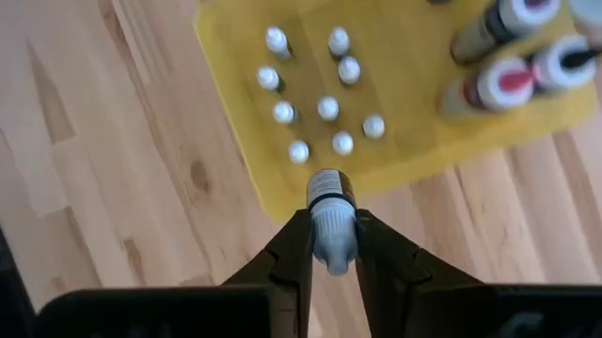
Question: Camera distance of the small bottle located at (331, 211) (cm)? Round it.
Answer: 10 cm

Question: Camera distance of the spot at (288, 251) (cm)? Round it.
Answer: 7 cm

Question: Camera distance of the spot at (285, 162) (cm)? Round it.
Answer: 31 cm

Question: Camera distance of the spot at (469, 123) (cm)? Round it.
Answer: 28 cm

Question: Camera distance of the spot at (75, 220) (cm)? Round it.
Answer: 34 cm

